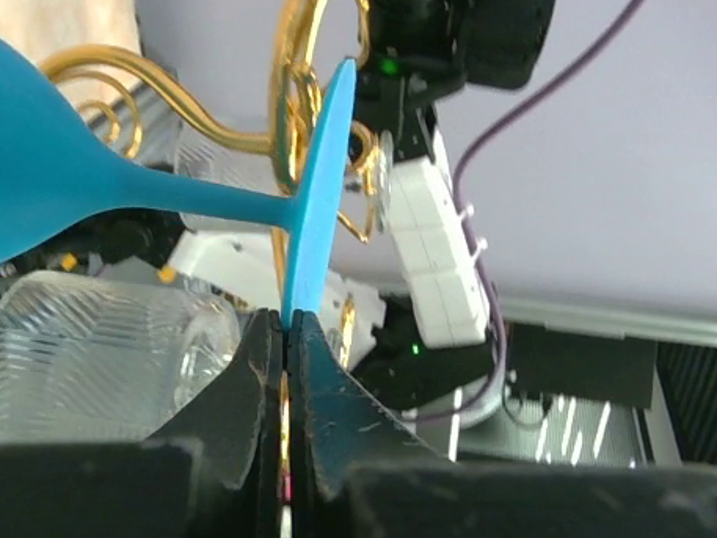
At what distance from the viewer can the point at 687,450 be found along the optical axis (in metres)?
4.454

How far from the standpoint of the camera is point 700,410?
4387mm

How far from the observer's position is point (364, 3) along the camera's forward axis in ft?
1.395

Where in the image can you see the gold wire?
[300,46]

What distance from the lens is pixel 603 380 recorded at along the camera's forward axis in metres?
1.055

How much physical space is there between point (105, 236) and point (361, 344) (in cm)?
24.3

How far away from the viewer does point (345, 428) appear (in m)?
0.082

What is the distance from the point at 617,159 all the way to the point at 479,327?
365 mm

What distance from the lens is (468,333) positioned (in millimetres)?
567

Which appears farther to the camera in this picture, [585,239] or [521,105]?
[585,239]

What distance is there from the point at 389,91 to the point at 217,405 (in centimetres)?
38.7

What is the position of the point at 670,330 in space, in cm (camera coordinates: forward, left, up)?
(90.1, -38.9, -7.5)

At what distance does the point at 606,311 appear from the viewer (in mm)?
920

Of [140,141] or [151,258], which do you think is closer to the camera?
[151,258]

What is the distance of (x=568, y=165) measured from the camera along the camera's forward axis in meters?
0.826

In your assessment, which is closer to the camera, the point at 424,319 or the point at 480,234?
the point at 424,319

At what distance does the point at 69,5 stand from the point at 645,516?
70.2cm

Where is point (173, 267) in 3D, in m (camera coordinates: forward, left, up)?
(0.581, 0.163, 0.001)
